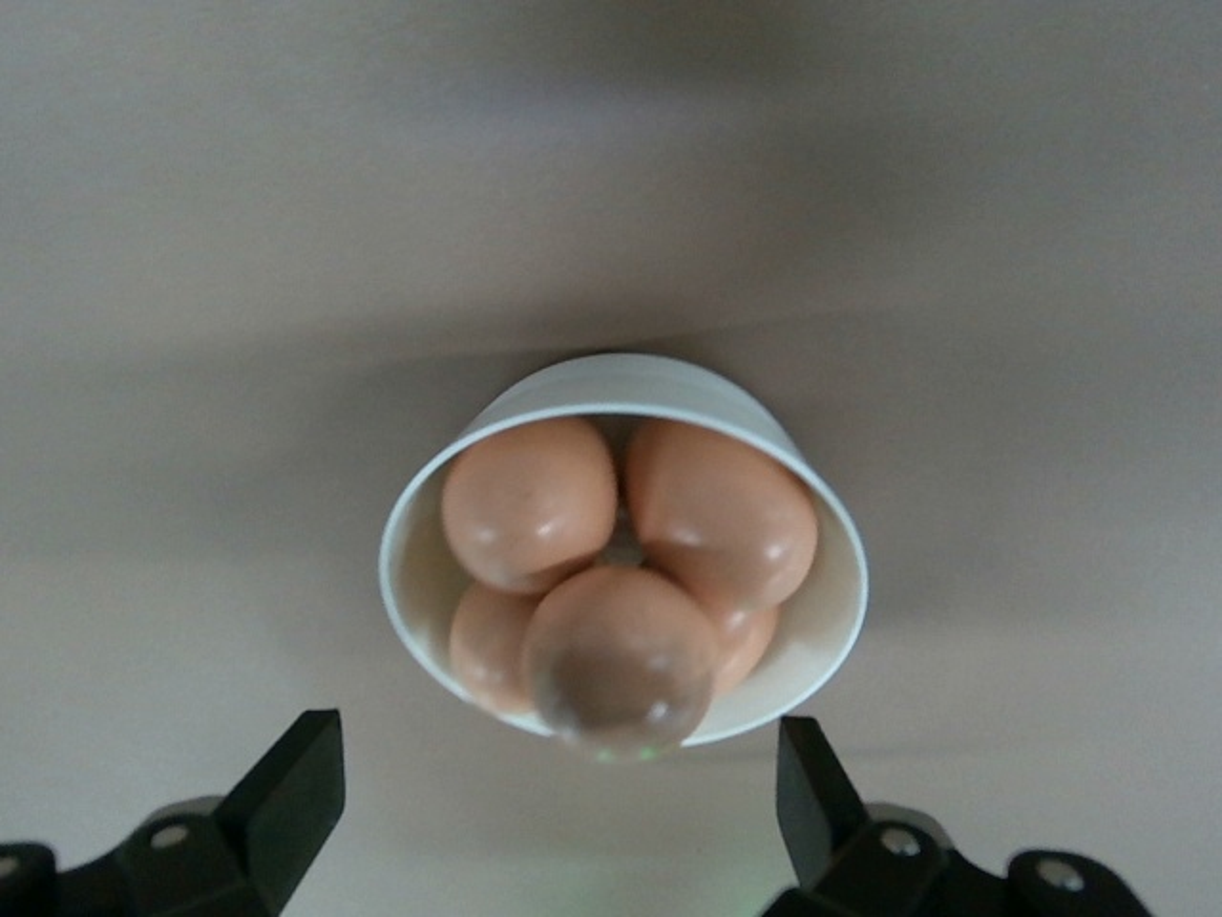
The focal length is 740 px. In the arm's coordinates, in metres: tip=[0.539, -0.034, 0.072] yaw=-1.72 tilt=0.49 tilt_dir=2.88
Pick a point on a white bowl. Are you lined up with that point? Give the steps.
White bowl: pixel (613, 390)
Where the gripper would land: (567, 730)
Error right in the image ≈ 0.009 m
Error up in the image ≈ 0.063 m
Image right, in the arm's axes = (cos(yaw), sin(yaw)) = (cos(-1.72), sin(-1.72)) = (-0.149, -0.989)
Image up, in the arm's axes = (-sin(yaw), cos(yaw)) = (0.989, -0.149)
Move = error right · image right + error up · image up = 0.009 · (-0.149, -0.989) + 0.063 · (0.989, -0.149) = (0.061, -0.018) m
New position = tip + move = (0.539, -0.034) + (0.061, -0.018) = (0.600, -0.052) m
Distance to move = √(0.061² + (-0.018)²) = 0.064 m
Lined up (within 0.02 m)? 0.064 ≥ 0.02, so no
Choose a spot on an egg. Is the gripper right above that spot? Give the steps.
Egg: pixel (527, 495)
Where the gripper would land: (567, 730)
Error right in the image ≈ -0.010 m
Error up in the image ≈ 0.044 m
Image right, in the arm's axes = (cos(yaw), sin(yaw)) = (cos(-1.72), sin(-1.72)) = (-0.149, -0.989)
Image up, in the arm's axes = (-sin(yaw), cos(yaw)) = (0.989, -0.149)
Move = error right · image right + error up · image up = -0.010 · (-0.149, -0.989) + 0.044 · (0.989, -0.149) = (0.045, 0.003) m
New position = tip + move = (0.539, -0.034) + (0.045, 0.003) = (0.584, -0.031) m
Distance to move = √(0.045² + 0.003²) = 0.045 m
Lined up (within 0.02 m)? 0.045 ≥ 0.02, so no
